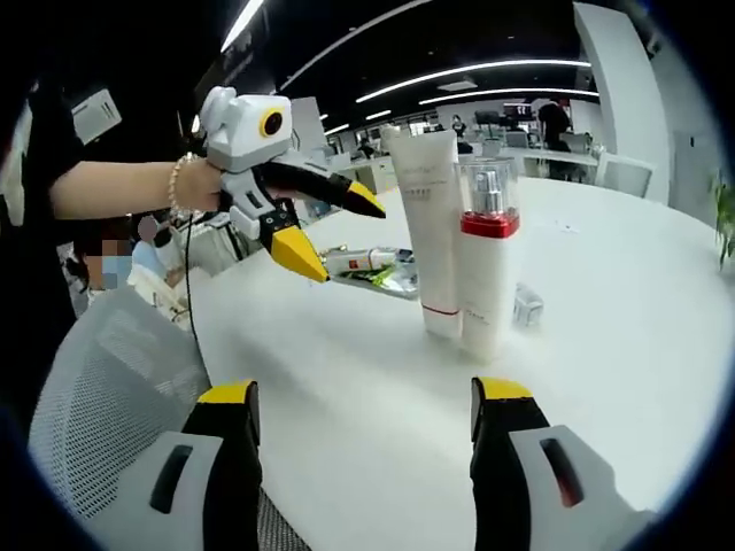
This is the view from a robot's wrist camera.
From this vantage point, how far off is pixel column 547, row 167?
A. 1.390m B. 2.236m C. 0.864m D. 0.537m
B
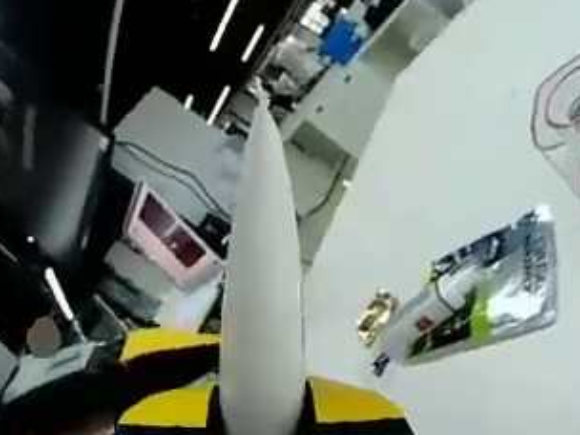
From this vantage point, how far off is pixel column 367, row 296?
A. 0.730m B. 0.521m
B
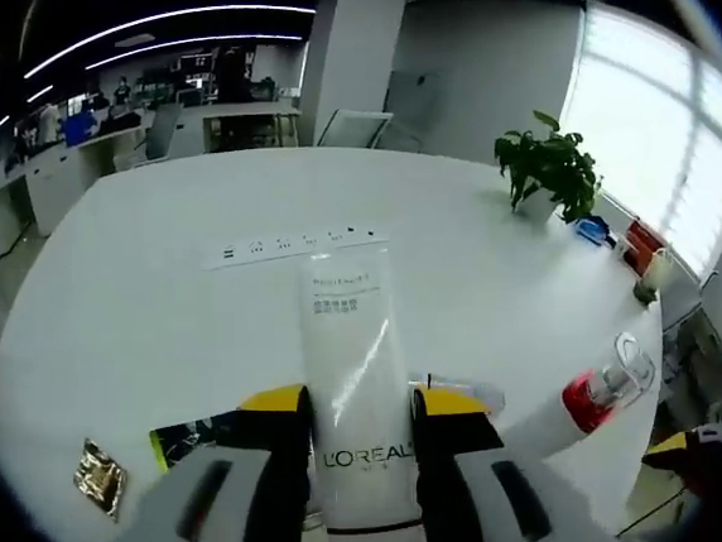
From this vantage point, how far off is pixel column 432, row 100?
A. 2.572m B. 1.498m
A
